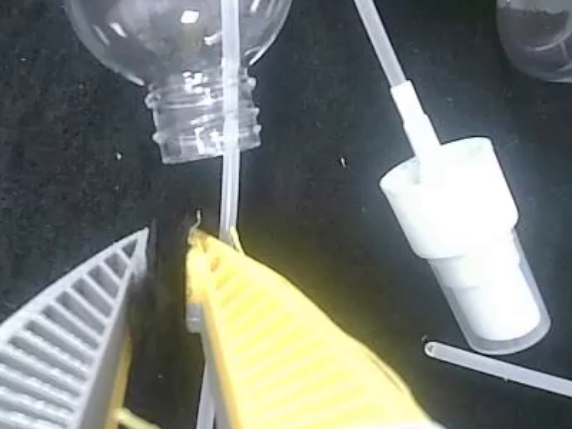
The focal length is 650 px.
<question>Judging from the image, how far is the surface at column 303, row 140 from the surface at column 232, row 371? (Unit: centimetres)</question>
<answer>6.5</answer>
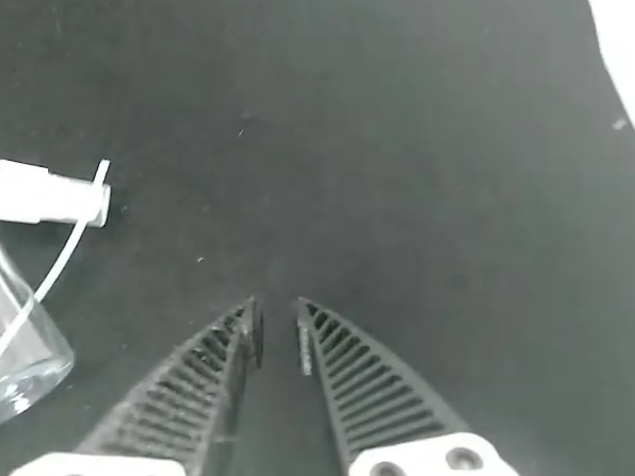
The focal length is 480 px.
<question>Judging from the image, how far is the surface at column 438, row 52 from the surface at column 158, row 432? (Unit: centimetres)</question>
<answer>34.1</answer>
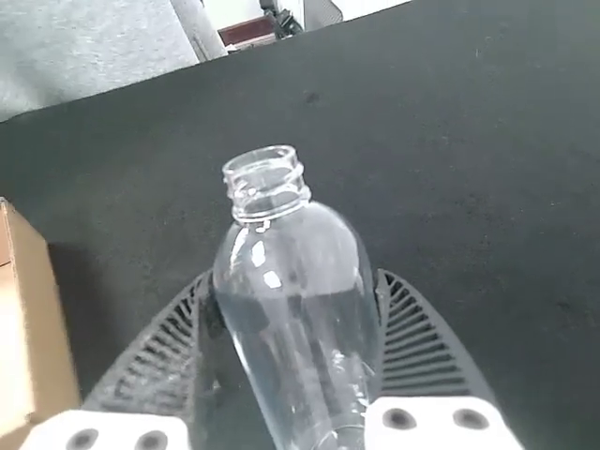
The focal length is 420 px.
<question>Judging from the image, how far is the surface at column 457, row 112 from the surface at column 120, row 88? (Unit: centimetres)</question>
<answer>30.9</answer>
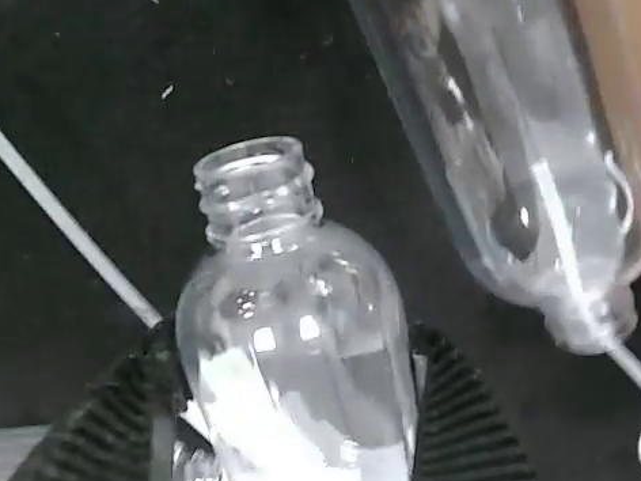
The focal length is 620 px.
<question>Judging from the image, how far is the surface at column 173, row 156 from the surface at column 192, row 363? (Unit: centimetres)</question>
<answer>5.9</answer>
